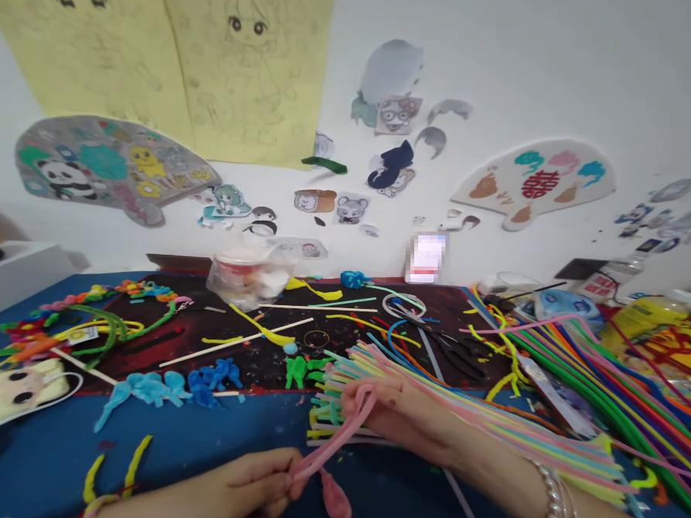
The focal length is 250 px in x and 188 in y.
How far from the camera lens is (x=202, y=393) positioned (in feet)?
0.91

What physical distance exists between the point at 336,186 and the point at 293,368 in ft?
1.34

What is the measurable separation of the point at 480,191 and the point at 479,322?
0.35 m

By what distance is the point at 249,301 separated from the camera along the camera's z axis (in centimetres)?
43.0

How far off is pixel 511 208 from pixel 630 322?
37.1 cm

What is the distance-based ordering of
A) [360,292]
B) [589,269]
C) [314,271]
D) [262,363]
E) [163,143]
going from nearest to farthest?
[262,363] → [163,143] → [360,292] → [314,271] → [589,269]

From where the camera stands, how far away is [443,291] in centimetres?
58.9

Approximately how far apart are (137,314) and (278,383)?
0.904ft

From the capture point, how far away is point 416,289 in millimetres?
577

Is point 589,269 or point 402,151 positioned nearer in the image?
point 402,151

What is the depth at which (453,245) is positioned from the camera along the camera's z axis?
1.964ft

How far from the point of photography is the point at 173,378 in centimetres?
28.6

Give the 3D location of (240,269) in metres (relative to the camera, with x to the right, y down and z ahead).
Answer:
(-0.172, 0.022, 0.387)

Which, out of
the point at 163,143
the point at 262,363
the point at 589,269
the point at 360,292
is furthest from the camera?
the point at 589,269

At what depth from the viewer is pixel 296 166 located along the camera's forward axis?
0.44m

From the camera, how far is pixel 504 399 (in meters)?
0.35

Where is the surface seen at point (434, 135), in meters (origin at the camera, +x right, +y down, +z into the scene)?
(0.148, -0.276, 0.437)

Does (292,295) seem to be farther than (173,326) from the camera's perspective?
Yes

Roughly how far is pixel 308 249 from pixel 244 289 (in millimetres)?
198

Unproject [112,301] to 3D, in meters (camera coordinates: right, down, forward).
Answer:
(-0.399, 0.097, 0.390)

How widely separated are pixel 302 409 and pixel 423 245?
0.46 metres

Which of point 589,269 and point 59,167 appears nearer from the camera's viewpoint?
point 59,167

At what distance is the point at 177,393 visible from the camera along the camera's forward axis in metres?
0.28
